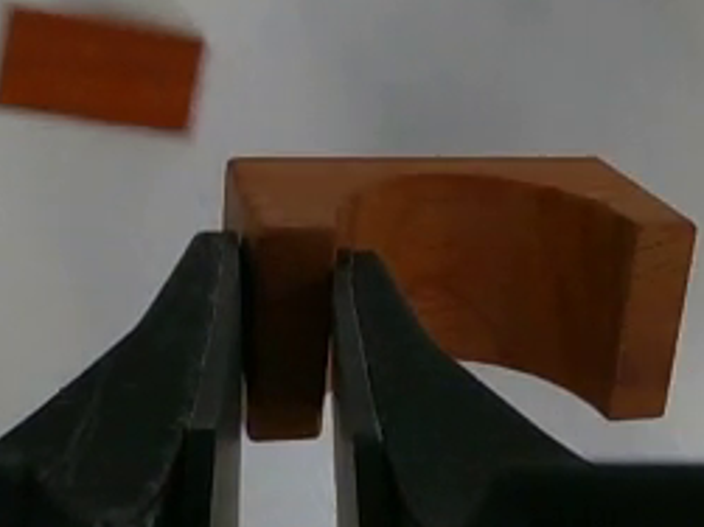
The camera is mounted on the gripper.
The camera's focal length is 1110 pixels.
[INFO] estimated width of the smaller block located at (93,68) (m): 0.028
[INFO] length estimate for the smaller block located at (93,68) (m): 0.054
